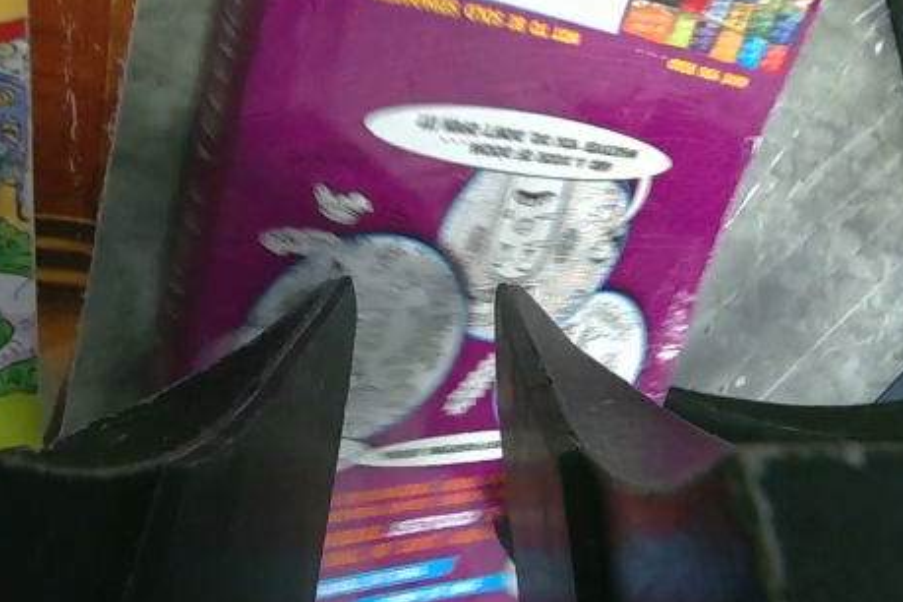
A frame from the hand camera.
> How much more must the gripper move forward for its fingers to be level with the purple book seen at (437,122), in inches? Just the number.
0.9
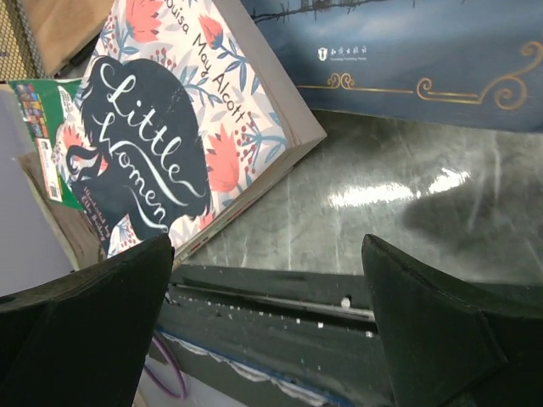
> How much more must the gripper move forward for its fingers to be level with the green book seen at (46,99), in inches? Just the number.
7.6
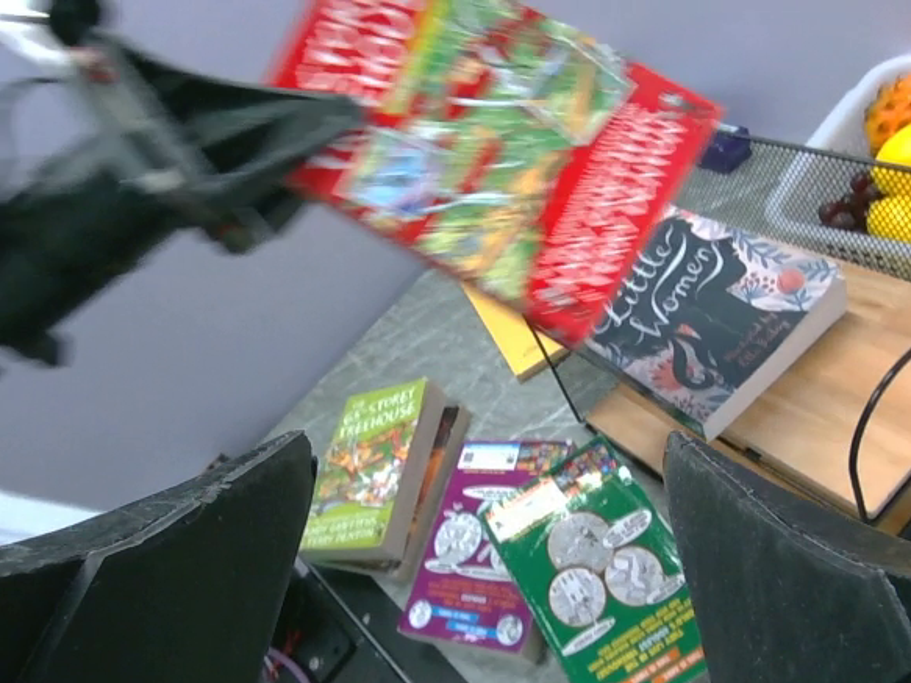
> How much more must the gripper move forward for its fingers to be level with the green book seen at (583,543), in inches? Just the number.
5.2
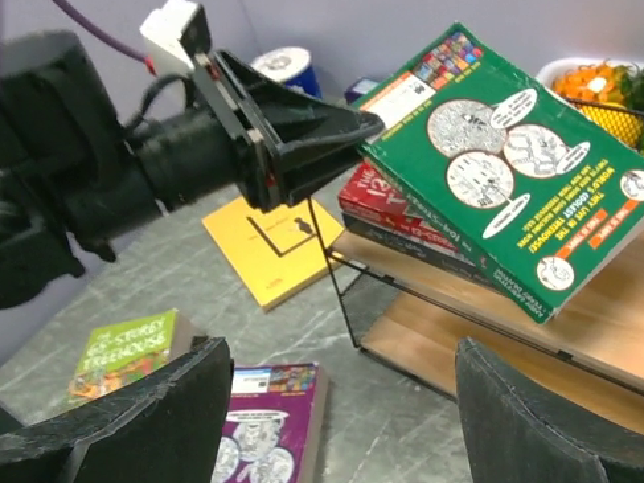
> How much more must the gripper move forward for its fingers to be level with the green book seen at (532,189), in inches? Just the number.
7.3
